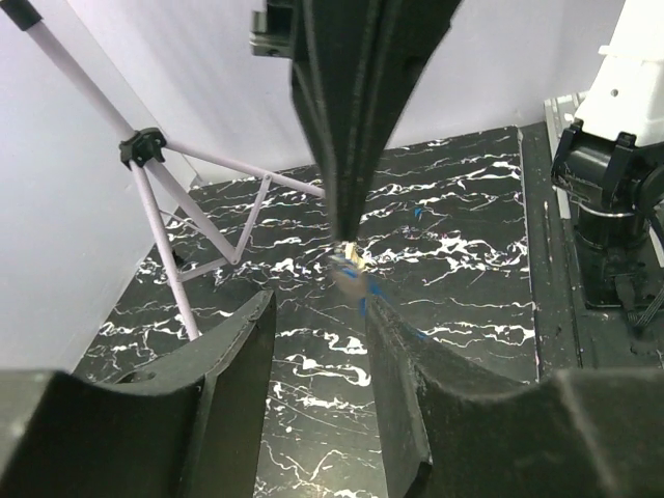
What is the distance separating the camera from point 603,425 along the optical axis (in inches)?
1.23

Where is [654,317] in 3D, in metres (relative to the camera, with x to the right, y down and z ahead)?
(0.315, 0.063, 0.383)

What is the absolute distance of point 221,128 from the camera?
834mm

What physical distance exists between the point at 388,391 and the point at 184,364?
0.046 metres

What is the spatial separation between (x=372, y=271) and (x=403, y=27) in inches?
17.70

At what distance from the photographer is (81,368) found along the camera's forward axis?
680 mm

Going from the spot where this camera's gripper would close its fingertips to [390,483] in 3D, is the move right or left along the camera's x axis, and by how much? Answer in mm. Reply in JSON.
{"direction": "right", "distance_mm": 17}

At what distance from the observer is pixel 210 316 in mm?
636

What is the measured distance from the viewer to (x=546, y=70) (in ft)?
1.966

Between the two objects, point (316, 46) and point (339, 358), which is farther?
point (339, 358)

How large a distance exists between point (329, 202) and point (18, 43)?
0.751 m

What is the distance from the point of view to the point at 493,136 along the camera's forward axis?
2.131 feet

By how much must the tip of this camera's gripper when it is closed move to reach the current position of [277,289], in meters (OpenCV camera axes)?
(-0.069, 0.039, 0.466)

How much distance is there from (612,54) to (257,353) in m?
0.384

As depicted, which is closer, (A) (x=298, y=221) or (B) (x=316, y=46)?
(B) (x=316, y=46)

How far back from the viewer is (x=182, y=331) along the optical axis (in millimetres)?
640

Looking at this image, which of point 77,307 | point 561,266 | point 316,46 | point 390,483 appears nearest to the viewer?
point 390,483

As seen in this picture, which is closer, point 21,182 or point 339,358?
point 339,358

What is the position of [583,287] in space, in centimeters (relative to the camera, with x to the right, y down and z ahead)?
(27.7, 3.8, 42.9)

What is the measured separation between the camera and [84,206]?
73.1 cm

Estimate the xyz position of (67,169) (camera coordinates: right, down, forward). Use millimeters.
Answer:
(-451, -146, 708)

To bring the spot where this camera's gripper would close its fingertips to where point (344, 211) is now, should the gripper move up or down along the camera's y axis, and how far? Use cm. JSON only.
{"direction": "up", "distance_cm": 3.6}

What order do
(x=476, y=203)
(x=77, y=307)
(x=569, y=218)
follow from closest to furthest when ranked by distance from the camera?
1. (x=569, y=218)
2. (x=476, y=203)
3. (x=77, y=307)

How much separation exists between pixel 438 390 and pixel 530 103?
0.706m

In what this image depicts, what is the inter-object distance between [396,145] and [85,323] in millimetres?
642

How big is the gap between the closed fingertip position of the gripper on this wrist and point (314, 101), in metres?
0.087

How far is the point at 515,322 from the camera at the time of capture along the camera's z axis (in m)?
0.436
